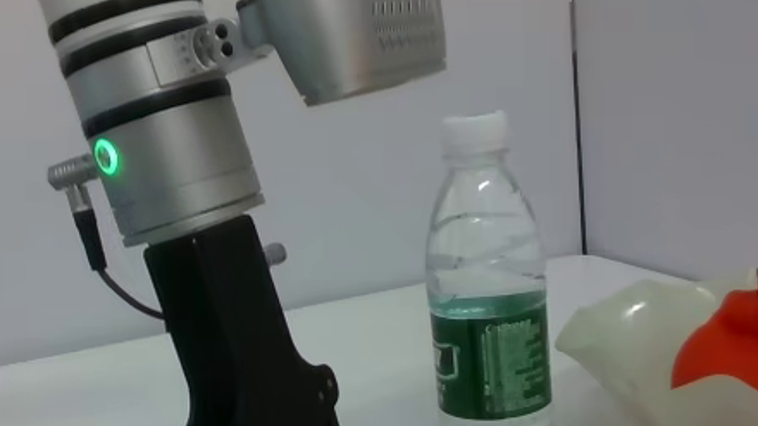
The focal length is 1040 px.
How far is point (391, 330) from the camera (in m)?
0.82
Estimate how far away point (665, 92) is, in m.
0.83
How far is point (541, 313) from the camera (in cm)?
52.3
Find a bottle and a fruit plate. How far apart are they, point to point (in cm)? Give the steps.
Bottle: at (484, 261), depth ≈ 50.8 cm
Fruit plate: at (714, 421), depth ≈ 47.5 cm
Difference across the image ≈ 12.3 cm
Depth difference = 50.8 − 47.5 = 3.3 cm
Straight-line distance = √(difference across the image² + depth difference²) = √(12.3² + 3.3²) = 12.7 cm
